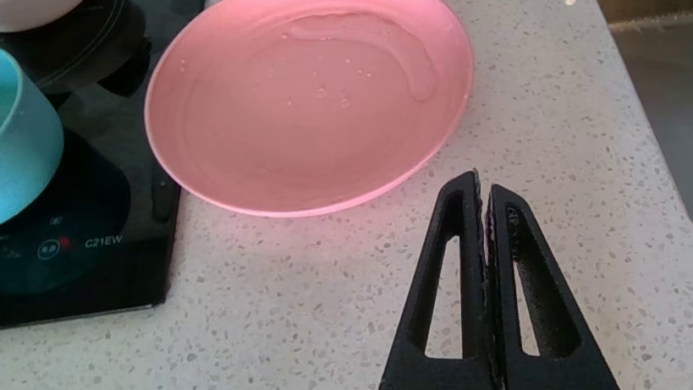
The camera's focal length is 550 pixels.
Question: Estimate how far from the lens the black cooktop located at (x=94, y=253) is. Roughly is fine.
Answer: approximately 337 millimeters

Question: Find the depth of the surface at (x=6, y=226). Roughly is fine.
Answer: approximately 360 millimeters

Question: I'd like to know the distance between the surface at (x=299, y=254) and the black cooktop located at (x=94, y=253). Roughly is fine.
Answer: approximately 121 millimeters

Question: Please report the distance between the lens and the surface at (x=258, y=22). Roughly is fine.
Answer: approximately 415 millimeters

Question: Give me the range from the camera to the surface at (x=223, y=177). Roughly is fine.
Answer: approximately 335 millimeters

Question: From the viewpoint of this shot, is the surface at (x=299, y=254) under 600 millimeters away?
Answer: yes

